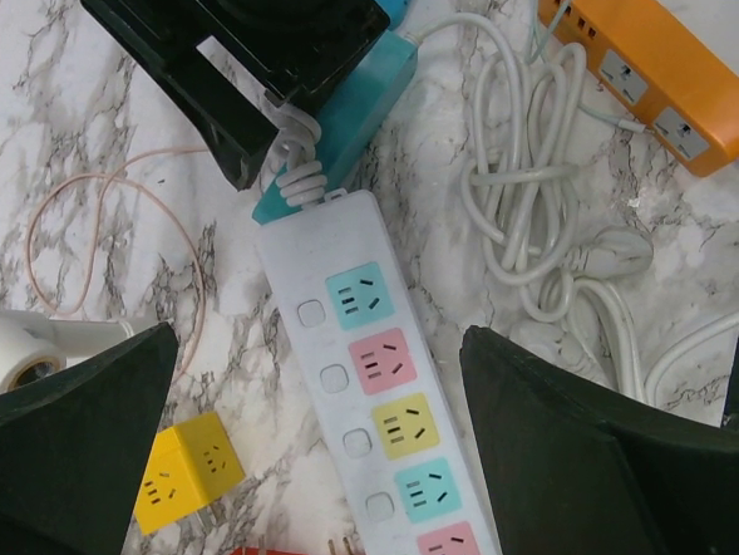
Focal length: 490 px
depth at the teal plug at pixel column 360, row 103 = 326 millimetres
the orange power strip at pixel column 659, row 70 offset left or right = right 192 millimetres
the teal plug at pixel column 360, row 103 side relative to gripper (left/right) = right
